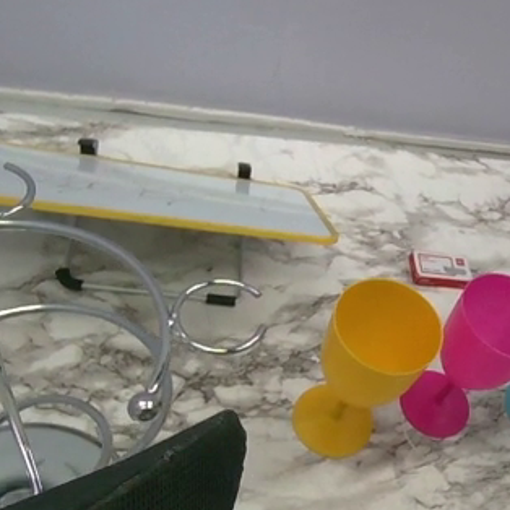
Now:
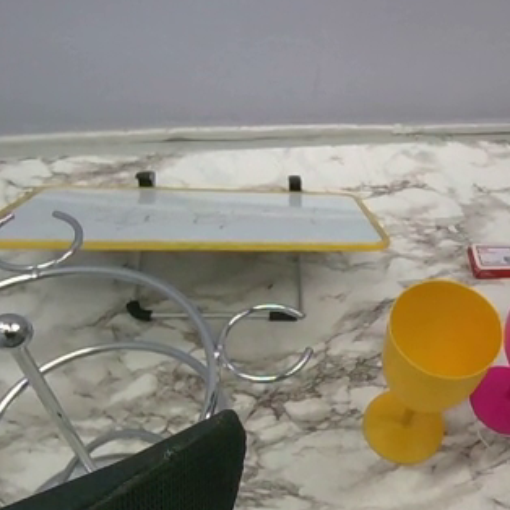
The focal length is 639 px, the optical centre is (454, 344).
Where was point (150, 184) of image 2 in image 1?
[92, 152]
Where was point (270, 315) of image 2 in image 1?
[207, 298]
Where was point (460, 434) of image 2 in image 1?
[387, 433]
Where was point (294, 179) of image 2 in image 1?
[244, 166]
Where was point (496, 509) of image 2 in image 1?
[416, 508]
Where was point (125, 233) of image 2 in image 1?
[69, 197]
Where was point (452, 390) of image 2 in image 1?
[389, 387]
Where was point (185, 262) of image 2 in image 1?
[123, 235]
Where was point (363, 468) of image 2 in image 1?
[289, 458]
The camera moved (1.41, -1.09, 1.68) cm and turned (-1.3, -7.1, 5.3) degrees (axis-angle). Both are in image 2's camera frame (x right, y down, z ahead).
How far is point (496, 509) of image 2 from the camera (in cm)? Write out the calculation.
In image 1: (416, 508)
Lens distortion: small
With the camera's turn undone = (416, 508) rotated by (1.3, 7.1, -5.3) degrees = (510, 492)
Disparity in y = 492 - 509 = -17 px
Pixels from centre = 492 - 344 = 148 px
Depth = (focal length * move down - pixels from centre * move ahead) / disparity = (639 * (-1.09) - 148 * 1.68) / (-17) = (-696.51 - 248.64) / (-17) = -945.15 / (-17) = 55.6 cm
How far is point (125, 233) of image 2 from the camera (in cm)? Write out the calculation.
In image 1: (69, 197)
Lens distortion: too large to triangulate
Depth: about 47.3 cm
